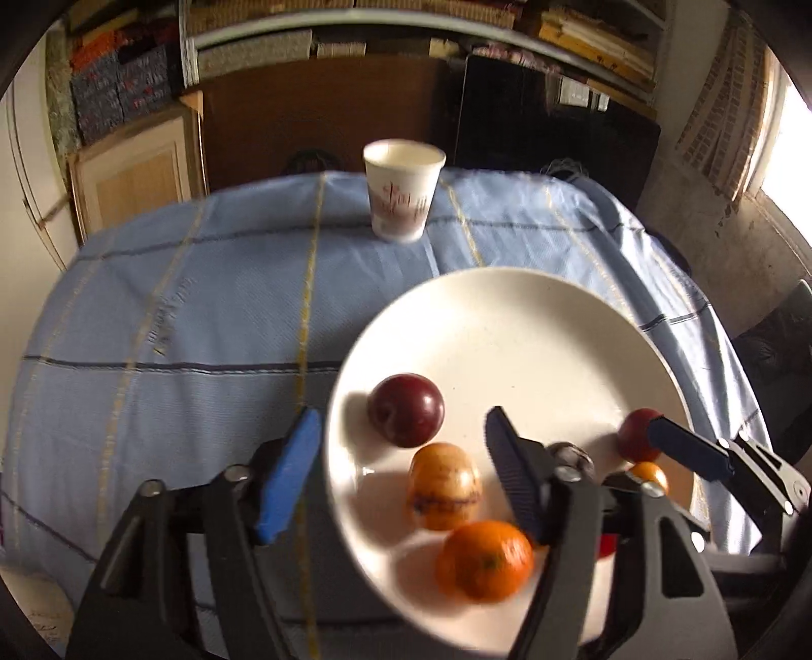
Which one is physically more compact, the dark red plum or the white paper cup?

the dark red plum

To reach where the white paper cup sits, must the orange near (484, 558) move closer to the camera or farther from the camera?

farther

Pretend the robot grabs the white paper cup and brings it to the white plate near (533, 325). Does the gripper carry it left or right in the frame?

right

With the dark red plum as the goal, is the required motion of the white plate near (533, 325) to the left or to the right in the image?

left

